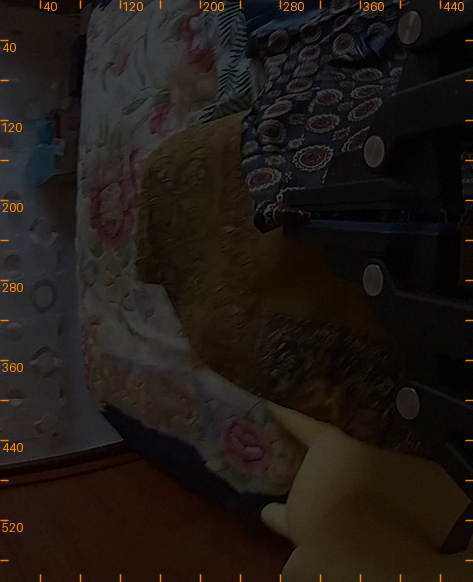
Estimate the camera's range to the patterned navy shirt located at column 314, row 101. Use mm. 181
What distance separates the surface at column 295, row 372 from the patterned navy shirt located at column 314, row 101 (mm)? 134
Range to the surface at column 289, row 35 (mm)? 212
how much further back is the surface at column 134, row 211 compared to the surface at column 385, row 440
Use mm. 748
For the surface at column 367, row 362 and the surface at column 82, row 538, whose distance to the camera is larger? surface at column 82, row 538
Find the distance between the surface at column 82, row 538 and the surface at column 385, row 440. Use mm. 725
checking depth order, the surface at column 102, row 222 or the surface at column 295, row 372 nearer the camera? surface at column 295, row 372
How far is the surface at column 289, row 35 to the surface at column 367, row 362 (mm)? 197
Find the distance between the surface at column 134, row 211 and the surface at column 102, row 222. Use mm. 183
